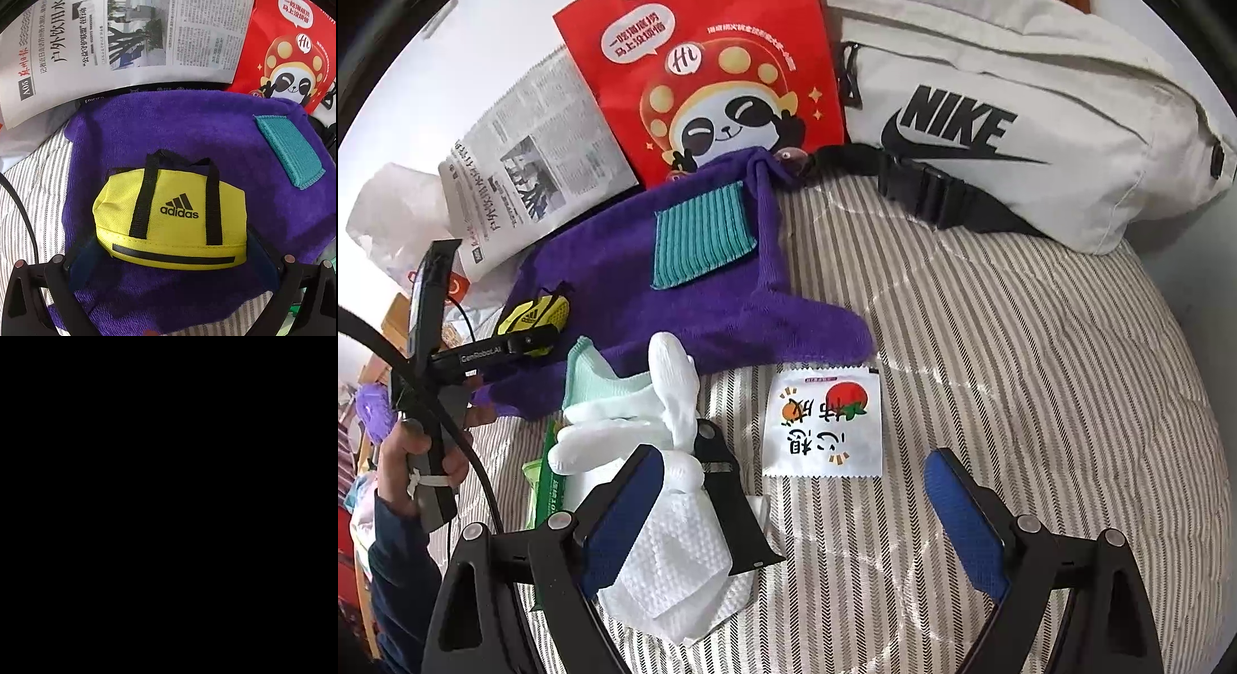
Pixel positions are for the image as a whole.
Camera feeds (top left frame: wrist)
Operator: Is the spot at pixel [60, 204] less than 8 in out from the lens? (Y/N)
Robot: Y
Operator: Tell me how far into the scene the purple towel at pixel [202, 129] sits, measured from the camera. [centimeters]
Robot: 18.2
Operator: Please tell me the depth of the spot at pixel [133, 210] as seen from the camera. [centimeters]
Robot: 9.4
